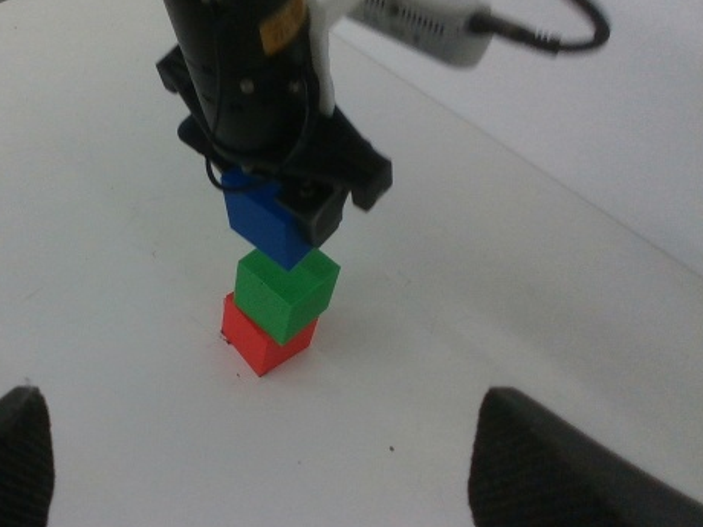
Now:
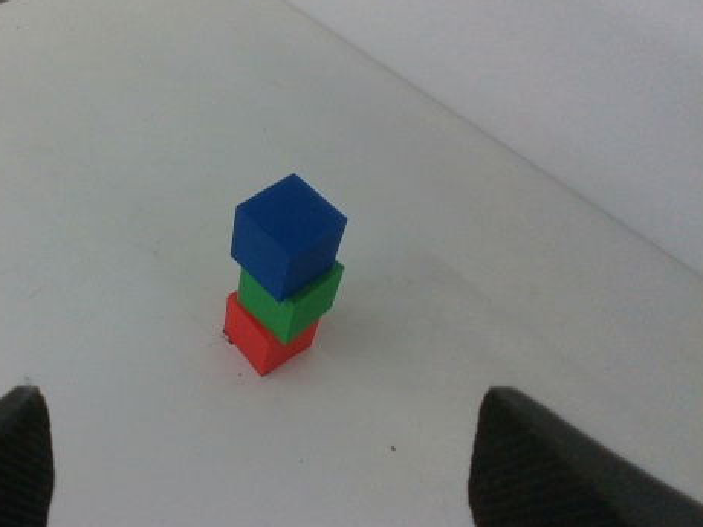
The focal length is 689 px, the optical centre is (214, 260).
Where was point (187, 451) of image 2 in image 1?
[185, 451]
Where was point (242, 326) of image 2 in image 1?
[239, 326]
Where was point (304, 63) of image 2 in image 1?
hidden
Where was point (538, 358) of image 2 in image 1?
[537, 358]
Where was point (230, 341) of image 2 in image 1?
[227, 341]
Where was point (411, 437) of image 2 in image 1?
[410, 437]
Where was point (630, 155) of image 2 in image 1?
[628, 154]
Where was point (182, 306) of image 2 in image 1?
[180, 306]
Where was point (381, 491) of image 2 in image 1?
[379, 491]
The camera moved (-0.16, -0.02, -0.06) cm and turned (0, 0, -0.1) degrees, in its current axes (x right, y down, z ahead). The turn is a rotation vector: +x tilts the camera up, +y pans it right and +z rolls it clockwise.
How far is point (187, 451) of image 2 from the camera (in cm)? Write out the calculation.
In image 1: (185, 451)
Lens distortion: small
With the camera's turn undone = (185, 451) rotated by (0, 0, 0.1) degrees = (185, 451)
Parallax in x = 185 - 187 = -2 px, too small to triangulate
Depth by eye: about 48.5 cm
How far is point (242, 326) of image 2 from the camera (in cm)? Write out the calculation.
In image 1: (239, 326)
Lens distortion: small
With the camera's turn undone = (239, 326) rotated by (0, 0, 0.1) degrees = (239, 326)
Parallax in x = 239 - 242 = -3 px, too small to triangulate
Depth by eye: about 51.4 cm
